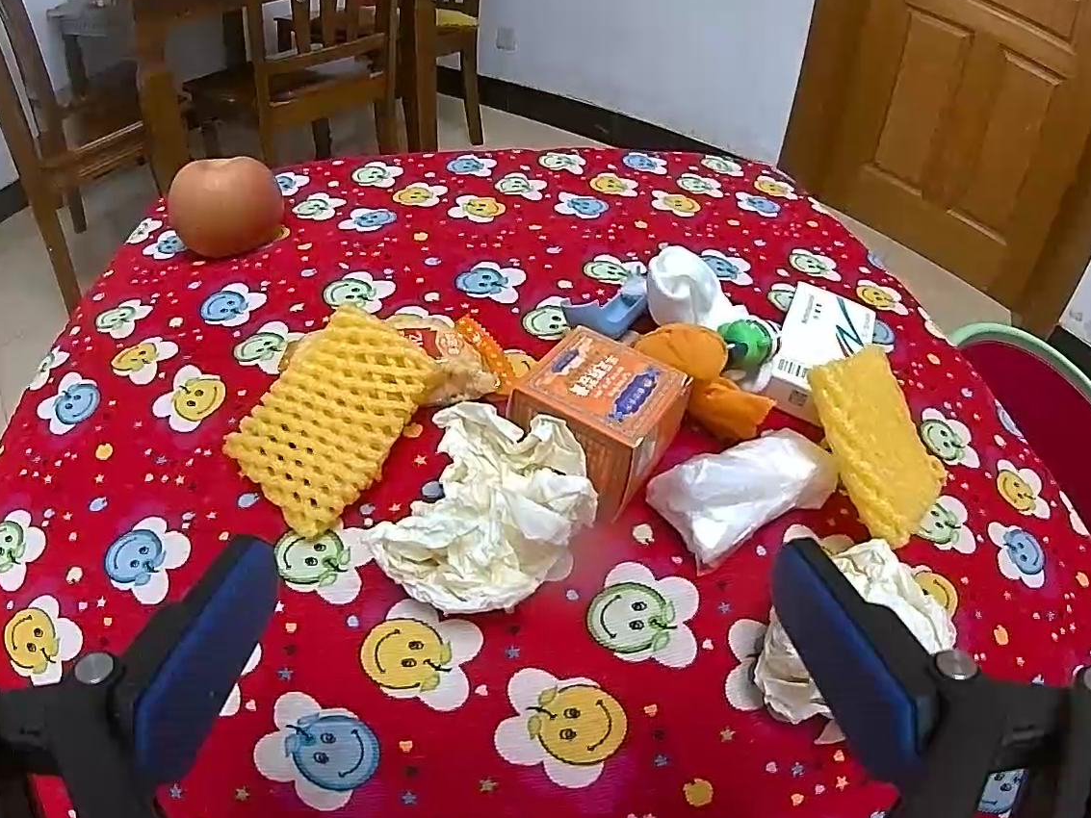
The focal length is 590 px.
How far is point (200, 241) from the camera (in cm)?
32.3
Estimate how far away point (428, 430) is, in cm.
24.1
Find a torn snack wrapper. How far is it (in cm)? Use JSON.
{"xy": [454, 355], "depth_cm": 25.0}
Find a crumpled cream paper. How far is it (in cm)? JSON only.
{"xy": [488, 514], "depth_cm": 17.4}
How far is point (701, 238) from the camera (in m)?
0.38
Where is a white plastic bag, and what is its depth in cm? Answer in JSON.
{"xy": [739, 490], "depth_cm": 19.4}
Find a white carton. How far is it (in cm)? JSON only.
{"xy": [820, 336], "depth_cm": 27.1}
